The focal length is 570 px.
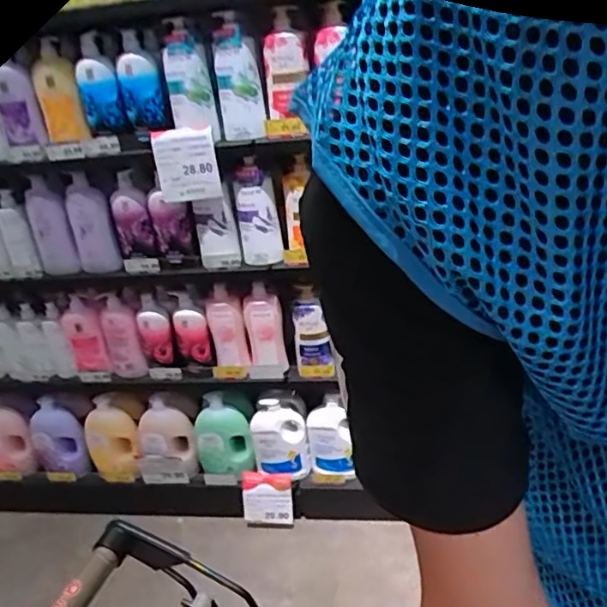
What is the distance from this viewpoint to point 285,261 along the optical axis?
136.1 cm

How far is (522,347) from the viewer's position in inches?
8.91

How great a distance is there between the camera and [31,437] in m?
1.818

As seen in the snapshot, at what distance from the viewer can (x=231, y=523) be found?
1728 millimetres

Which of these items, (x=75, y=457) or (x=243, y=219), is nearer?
(x=243, y=219)

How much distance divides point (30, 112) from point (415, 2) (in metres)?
1.221

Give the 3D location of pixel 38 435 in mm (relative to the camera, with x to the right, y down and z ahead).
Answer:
(-849, 421, 1812)

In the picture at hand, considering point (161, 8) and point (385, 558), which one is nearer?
point (161, 8)

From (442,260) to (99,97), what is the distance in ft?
3.895

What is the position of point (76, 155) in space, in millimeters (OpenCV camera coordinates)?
(-497, -324, 1241)

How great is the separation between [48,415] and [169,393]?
1.465 ft

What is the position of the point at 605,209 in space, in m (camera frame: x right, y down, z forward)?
(0.108, -0.034, 0.203)

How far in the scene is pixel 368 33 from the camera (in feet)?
0.731

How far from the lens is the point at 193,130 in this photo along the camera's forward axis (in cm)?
123.2

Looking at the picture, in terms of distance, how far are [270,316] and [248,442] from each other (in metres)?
0.424

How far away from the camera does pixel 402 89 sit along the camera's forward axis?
0.211m

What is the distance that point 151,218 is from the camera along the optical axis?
1.350m

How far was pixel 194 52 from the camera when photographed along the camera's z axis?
1.183 metres

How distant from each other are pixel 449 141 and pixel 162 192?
1.147 m

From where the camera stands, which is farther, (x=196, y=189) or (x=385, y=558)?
(x=385, y=558)

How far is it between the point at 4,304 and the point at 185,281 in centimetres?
55.8

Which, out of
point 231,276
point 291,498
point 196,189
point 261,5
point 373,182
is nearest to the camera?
point 373,182

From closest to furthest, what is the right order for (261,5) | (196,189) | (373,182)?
(373,182), (261,5), (196,189)
